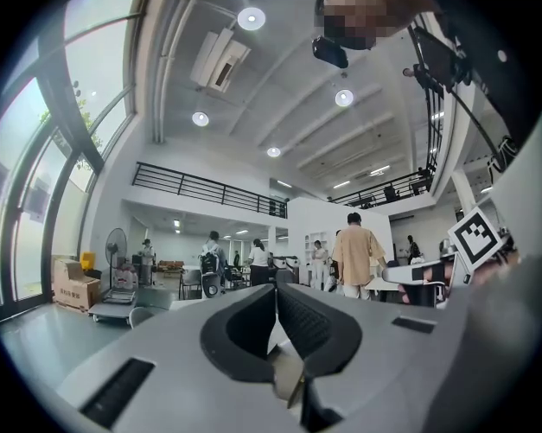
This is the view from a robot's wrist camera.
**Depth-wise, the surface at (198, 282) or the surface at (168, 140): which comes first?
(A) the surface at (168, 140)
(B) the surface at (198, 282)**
(B) the surface at (198, 282)

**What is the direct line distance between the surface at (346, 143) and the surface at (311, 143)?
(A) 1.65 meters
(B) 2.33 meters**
(A) 1.65 meters

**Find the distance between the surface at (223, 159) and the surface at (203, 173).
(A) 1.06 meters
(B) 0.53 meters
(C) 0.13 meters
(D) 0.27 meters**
(A) 1.06 meters

